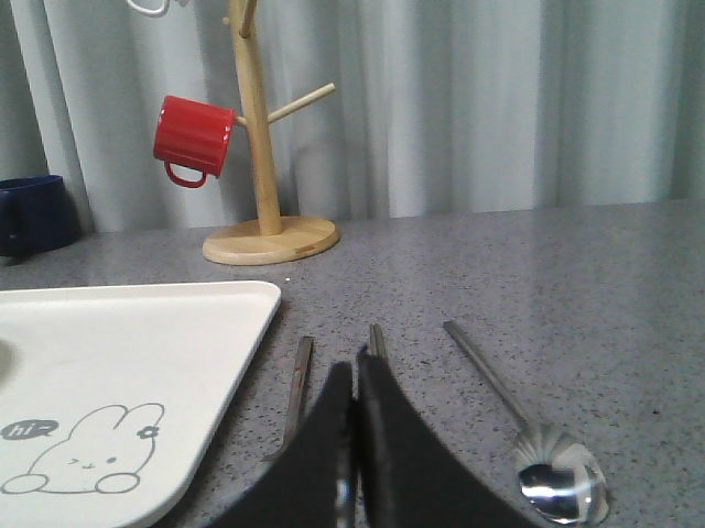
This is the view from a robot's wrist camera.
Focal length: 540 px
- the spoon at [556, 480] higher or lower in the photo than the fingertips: lower
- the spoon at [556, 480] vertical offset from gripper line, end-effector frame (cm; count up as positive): -10.4
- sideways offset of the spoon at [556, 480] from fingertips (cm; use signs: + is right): +8.5
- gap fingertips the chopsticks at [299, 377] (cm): 22.5
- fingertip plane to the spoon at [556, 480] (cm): 8.8
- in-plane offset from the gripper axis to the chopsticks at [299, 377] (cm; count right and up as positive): (-3.5, -11.9)
